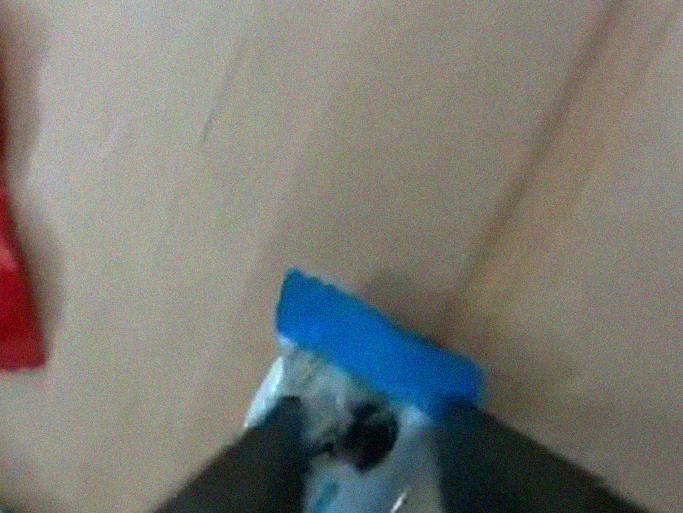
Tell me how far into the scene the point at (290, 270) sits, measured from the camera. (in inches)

around 4.4 inches

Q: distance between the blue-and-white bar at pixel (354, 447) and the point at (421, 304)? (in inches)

around 1.0 inches

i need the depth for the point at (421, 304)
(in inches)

around 4.5 inches

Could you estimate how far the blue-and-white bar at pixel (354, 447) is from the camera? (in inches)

around 4.3 inches

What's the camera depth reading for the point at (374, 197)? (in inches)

around 4.5 inches

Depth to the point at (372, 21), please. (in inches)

around 4.3 inches

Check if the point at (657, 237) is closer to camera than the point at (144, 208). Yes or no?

yes

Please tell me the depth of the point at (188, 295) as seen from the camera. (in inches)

around 5.0 inches

